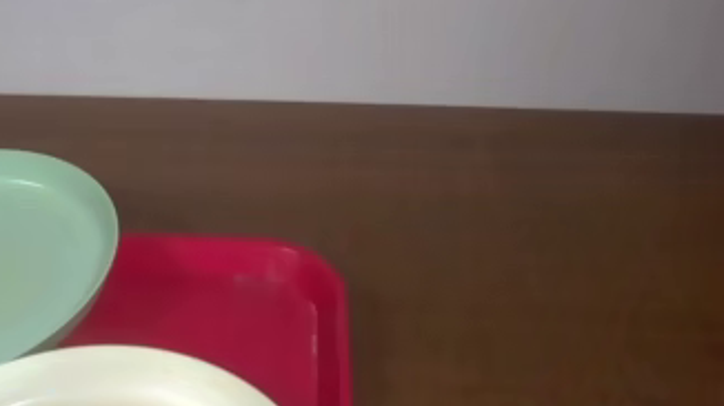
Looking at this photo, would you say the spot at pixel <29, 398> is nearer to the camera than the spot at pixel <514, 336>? yes
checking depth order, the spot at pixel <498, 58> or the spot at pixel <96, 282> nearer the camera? Comparing the spot at pixel <498, 58> with the spot at pixel <96, 282>, the nearer to the camera is the spot at pixel <96, 282>.
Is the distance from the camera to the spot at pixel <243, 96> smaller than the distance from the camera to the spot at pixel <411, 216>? no
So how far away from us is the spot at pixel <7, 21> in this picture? From where the picture was taken, the spot at pixel <7, 21> is about 57 cm away.
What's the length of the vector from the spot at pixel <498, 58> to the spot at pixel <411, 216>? From the spot at pixel <498, 58> to the spot at pixel <411, 216> it is 21 cm.
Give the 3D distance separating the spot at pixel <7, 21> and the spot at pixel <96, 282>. Taking depth into account, the spot at pixel <7, 21> and the spot at pixel <96, 282> are 34 cm apart.
